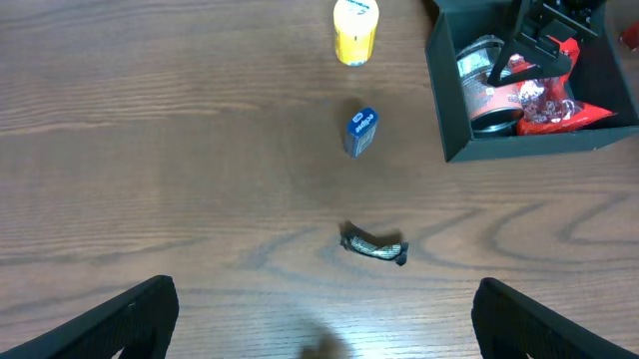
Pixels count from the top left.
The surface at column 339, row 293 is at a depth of 401 millimetres.
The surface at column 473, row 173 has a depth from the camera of 434 millimetres.
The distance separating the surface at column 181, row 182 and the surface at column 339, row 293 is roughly 261 millimetres.
